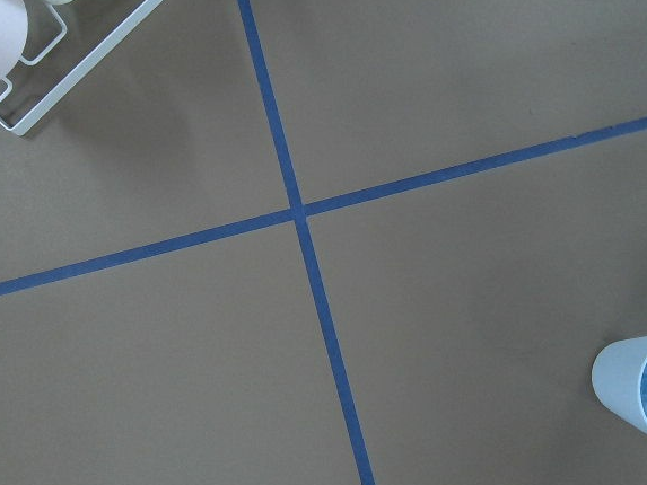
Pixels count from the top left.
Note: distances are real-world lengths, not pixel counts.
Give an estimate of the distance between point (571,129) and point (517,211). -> 8.3 centimetres.
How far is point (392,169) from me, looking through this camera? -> 42.7 centimetres.
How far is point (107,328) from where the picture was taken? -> 41.6 centimetres.
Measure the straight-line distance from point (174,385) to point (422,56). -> 33.4 centimetres.
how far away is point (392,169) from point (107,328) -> 26.0 centimetres.
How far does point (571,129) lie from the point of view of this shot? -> 42.8 centimetres.
